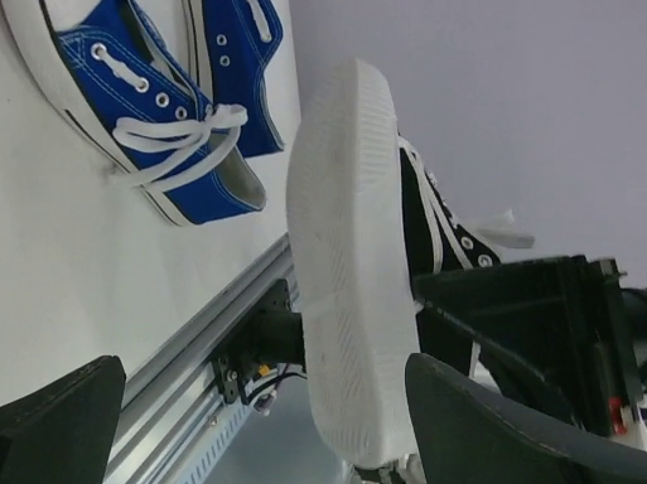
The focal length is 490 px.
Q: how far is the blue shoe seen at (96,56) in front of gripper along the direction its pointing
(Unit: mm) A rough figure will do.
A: Approx. 224 millimetres
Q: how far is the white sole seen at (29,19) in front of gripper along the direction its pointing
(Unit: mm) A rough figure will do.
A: Approx. 213 millimetres
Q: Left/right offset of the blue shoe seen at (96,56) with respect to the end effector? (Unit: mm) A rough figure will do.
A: 102 millimetres left
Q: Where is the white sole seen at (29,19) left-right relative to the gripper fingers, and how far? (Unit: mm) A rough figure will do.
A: 131 millimetres left
